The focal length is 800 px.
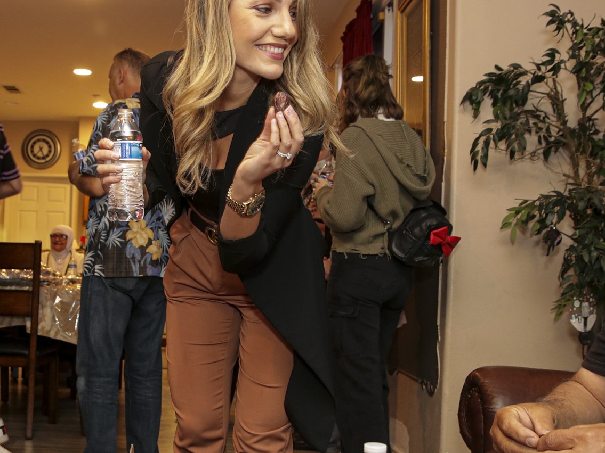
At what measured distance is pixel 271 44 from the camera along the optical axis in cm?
156

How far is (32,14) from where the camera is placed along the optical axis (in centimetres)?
604

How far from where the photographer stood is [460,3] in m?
3.02

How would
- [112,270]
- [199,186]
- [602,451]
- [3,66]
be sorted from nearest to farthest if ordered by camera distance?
[602,451] → [199,186] → [112,270] → [3,66]

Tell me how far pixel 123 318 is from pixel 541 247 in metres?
1.54

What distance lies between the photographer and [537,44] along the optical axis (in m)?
3.04

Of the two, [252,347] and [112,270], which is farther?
[112,270]

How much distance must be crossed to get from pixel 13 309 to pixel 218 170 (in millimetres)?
2579

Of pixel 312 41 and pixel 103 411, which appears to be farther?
pixel 103 411

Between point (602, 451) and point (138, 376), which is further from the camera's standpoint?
point (138, 376)

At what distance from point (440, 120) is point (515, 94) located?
1.79ft

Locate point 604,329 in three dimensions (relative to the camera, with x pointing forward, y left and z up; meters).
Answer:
(1.49, -0.55, -0.19)

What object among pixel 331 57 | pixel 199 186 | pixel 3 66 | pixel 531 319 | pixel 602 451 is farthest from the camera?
pixel 3 66

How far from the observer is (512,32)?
304cm

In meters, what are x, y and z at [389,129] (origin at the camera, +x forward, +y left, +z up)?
(2.91, -0.31, 0.35)

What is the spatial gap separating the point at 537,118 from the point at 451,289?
679 mm

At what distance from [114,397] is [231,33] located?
59.2 inches

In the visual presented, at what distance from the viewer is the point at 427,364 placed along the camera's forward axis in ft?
10.6

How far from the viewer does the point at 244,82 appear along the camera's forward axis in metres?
1.65

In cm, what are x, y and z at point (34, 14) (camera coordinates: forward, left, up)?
(604, 203, 162)

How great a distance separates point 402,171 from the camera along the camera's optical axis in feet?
9.31

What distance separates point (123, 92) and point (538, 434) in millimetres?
2054

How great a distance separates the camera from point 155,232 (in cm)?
264
